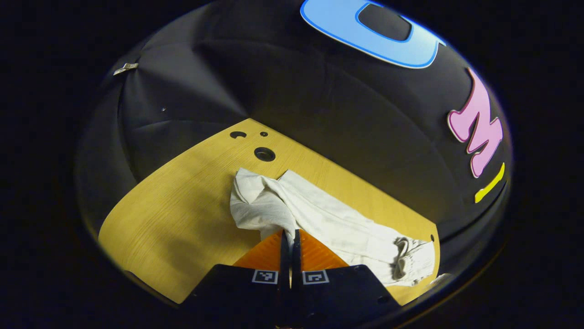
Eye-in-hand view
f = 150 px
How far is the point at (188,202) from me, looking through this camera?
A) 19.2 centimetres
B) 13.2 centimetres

A

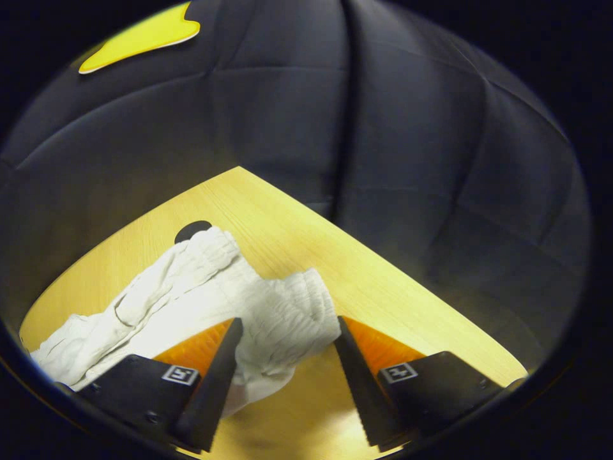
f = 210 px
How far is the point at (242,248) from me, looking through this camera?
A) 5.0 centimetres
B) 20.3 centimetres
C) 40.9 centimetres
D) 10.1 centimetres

B

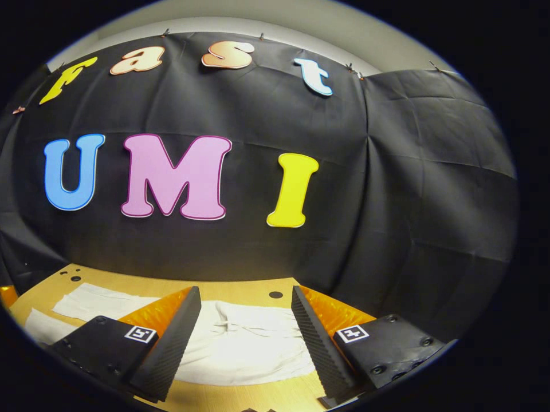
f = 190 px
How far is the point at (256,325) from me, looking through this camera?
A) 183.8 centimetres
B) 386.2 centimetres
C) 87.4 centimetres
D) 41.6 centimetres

D

